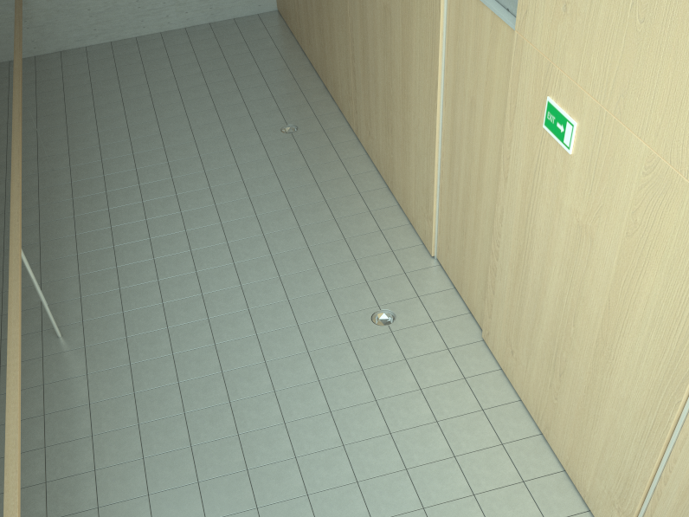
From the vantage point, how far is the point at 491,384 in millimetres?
5046

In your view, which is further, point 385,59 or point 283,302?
point 385,59

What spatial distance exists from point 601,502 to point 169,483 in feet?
8.63

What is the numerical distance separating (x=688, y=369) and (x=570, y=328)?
3.29 ft

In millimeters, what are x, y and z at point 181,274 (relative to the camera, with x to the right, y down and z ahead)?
(-1363, 139, 6346)

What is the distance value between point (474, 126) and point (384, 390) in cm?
176

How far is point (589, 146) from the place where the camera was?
12.2 ft

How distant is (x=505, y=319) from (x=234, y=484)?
208cm

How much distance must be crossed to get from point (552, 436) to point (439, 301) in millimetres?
1629

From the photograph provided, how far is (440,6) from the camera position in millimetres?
5276

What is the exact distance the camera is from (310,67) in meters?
9.48

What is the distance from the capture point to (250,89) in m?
9.14

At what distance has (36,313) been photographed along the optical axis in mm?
6053

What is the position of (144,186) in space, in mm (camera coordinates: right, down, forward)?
(-1936, -655, 7569)

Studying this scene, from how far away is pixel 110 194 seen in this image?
7497mm

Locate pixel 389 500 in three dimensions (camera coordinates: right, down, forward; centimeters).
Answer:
(28, 143, 428)

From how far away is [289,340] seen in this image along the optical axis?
5566 mm

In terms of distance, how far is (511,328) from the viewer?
489cm

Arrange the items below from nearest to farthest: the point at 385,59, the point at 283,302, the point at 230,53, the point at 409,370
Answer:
the point at 409,370 < the point at 283,302 < the point at 385,59 < the point at 230,53

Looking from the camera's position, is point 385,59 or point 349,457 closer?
point 349,457

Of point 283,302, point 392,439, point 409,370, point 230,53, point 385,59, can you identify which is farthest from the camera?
point 230,53

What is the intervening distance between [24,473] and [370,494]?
2302 millimetres

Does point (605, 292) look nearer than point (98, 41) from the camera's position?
Yes
